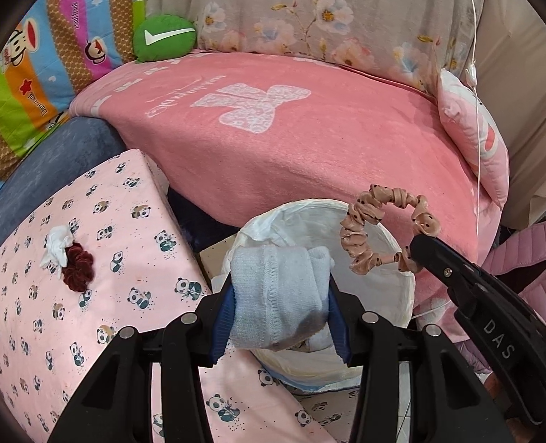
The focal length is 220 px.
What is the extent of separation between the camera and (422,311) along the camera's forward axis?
14.36 inches

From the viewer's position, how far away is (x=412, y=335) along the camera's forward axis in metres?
0.060

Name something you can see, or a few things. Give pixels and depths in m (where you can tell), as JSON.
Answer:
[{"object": "white tissue", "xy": [58, 245]}, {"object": "panda-print counter", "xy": [108, 258], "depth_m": 0.252}, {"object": "dark red scrunchie", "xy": [77, 269]}, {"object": "white-lined bin", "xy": [368, 237]}, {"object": "rolled pale-blue sock", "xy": [275, 294], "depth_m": 0.093}]

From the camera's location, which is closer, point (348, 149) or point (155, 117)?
point (348, 149)

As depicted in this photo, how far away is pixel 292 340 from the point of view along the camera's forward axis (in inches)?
3.68

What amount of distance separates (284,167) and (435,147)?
1.258 feet

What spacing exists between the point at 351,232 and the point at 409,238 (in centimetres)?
23.7

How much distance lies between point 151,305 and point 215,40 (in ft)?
3.799

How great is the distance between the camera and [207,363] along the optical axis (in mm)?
62

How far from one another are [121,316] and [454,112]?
73.3 centimetres

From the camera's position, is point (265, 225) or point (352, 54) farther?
point (352, 54)

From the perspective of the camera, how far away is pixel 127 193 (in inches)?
12.82

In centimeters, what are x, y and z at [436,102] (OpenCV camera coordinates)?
(62.9, -46.2, 58.1)

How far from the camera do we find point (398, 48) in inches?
20.04

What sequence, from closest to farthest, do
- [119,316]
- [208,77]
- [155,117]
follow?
[119,316] < [155,117] < [208,77]

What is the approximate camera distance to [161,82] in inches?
21.41

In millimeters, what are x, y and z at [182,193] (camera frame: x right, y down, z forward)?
(-238, -73, 542)

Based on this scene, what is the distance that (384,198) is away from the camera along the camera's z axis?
135 millimetres
